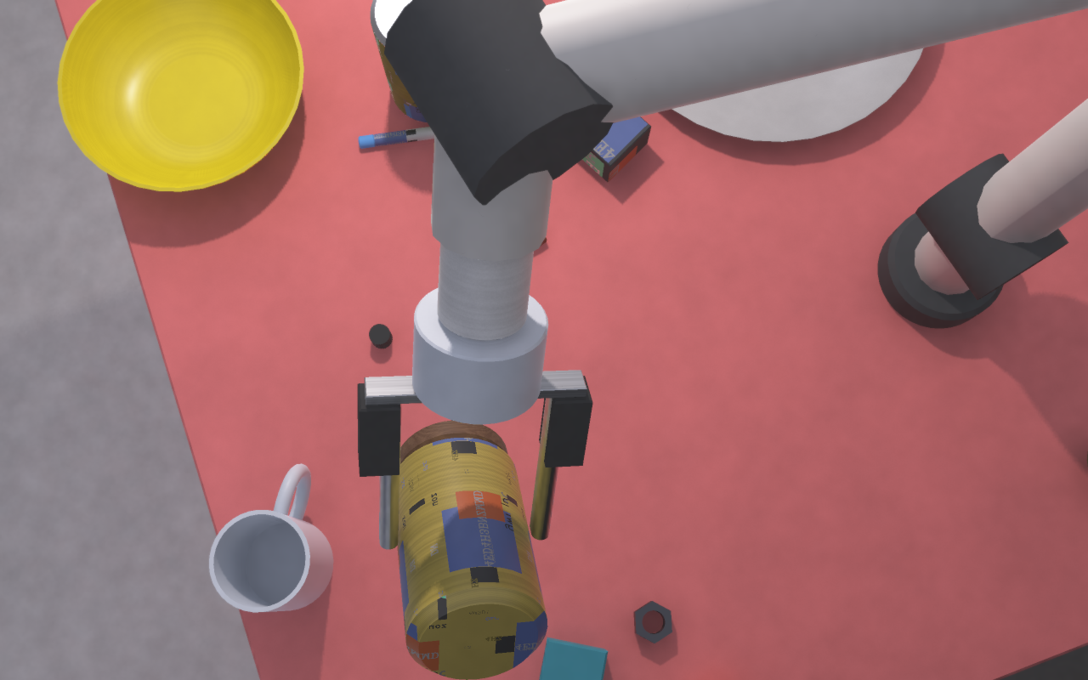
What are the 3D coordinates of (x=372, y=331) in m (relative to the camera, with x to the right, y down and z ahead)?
(-0.128, -0.007, 0.868)

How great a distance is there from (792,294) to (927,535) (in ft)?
0.670

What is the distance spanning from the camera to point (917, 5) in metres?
0.448

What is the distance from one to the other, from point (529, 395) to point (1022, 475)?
1.579 feet

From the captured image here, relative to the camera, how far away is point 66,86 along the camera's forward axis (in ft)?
2.884

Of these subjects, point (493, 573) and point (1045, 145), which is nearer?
point (493, 573)

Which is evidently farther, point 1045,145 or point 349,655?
point 349,655

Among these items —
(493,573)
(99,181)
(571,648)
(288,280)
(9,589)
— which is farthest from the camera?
(99,181)

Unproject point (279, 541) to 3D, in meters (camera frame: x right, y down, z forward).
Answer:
(-0.193, 0.147, 0.846)

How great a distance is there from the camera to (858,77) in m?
0.918

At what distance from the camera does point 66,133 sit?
1867 mm

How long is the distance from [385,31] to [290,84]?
0.419 feet

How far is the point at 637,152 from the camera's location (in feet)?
2.994

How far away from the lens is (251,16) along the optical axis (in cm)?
91.3

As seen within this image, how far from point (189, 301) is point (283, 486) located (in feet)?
0.632

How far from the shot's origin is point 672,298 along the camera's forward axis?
0.891 meters

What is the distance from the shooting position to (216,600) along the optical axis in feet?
5.609

